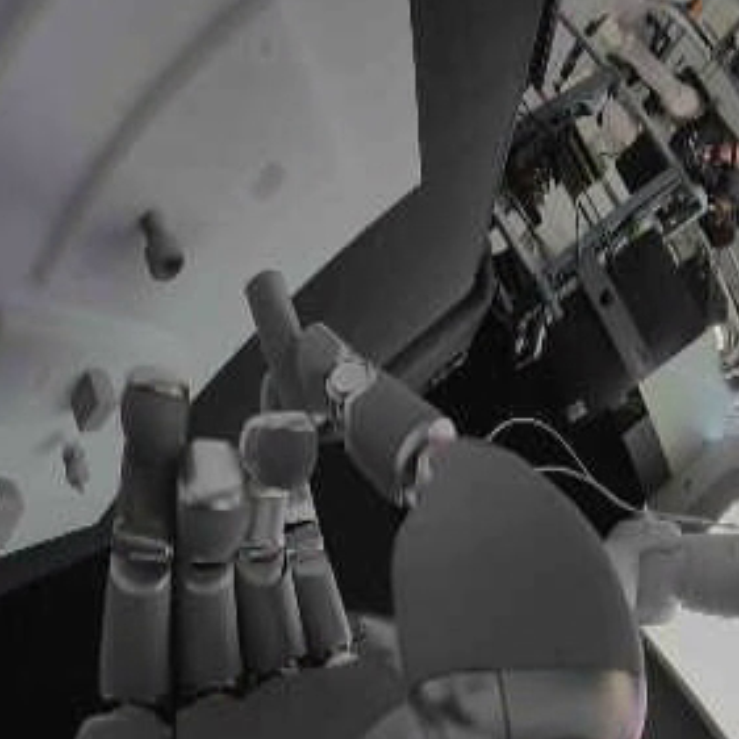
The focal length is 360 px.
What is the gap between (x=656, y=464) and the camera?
300.0 cm

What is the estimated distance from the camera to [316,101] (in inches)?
5.32

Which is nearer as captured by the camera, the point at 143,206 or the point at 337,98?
the point at 143,206

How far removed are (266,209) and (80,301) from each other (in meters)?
0.091

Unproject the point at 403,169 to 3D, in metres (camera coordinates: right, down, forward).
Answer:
(0.022, -0.104, 0.222)

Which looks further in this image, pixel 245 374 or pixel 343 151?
pixel 245 374

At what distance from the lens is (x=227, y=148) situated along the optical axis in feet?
0.403

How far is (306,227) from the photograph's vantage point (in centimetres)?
20.3

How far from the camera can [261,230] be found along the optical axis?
0.577 feet

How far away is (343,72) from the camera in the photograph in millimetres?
133

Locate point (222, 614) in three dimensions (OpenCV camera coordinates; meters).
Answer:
(-0.041, 0.052, 0.082)

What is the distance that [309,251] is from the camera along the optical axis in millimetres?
225

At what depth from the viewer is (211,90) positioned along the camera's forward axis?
0.328ft

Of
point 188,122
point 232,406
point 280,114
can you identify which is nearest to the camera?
point 188,122

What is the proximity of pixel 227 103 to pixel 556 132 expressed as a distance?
4.249ft

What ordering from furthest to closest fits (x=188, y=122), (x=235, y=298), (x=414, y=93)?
1. (x=235, y=298)
2. (x=414, y=93)
3. (x=188, y=122)

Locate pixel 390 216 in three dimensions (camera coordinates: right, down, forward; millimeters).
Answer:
(16, -93, 265)

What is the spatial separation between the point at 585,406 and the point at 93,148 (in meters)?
1.363

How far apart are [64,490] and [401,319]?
1.454ft

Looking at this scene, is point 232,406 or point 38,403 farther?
point 232,406

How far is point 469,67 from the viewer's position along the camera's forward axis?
179 millimetres

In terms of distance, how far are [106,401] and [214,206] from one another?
0.091 metres

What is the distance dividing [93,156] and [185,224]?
0.166ft
